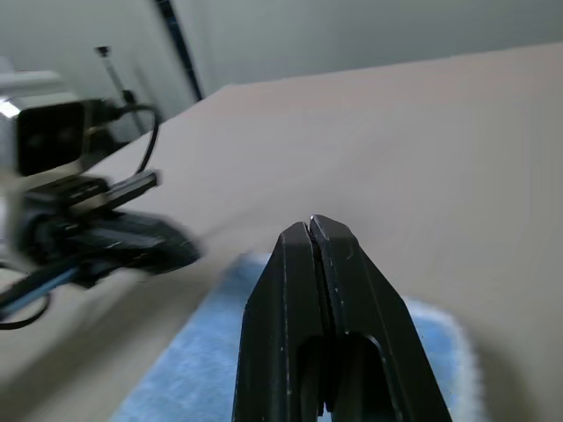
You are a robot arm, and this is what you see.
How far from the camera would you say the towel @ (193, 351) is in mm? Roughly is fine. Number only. 224
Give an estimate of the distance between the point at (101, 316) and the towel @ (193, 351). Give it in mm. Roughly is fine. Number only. 112
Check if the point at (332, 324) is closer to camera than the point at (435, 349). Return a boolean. true
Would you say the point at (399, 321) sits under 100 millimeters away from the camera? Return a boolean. true
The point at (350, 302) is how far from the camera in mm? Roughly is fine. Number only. 63
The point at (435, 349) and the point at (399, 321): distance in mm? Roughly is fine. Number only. 130
